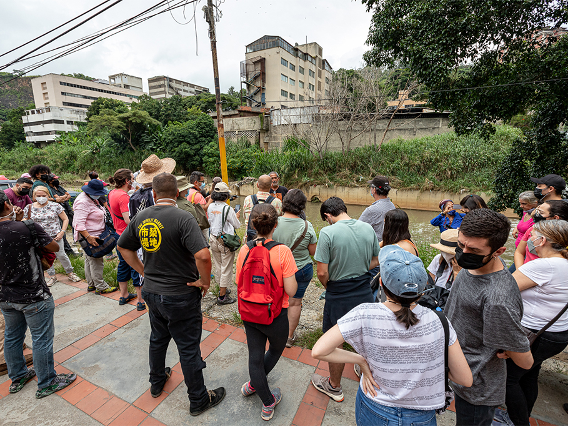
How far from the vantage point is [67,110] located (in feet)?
142

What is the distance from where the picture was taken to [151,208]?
211 centimetres

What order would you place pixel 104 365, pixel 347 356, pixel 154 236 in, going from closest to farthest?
pixel 347 356
pixel 154 236
pixel 104 365

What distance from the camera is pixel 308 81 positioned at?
134 feet

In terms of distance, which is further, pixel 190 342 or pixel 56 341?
pixel 56 341

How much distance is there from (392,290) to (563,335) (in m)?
1.65

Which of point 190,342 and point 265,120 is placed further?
point 265,120

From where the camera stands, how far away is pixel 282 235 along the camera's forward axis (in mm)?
2706

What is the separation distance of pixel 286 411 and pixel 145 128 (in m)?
24.8

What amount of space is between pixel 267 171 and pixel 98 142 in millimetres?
17408

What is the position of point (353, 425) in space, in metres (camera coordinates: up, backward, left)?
(-1.59, -2.05, -0.52)

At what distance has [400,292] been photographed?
112cm

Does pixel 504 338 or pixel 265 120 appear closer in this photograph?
pixel 504 338

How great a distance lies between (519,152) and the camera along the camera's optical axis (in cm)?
581

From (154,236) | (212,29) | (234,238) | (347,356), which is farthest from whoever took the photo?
(212,29)

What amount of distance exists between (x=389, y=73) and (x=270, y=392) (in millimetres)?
16872

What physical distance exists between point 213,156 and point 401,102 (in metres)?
12.3

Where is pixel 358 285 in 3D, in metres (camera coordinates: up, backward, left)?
(-0.62, -2.33, -0.64)

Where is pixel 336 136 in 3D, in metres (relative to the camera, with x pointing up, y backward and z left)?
(4.97, -17.74, -3.39)

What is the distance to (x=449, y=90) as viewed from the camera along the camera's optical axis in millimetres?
5652

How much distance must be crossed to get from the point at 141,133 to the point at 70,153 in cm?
896

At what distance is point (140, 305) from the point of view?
3.58 meters

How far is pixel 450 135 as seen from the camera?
50.5 feet
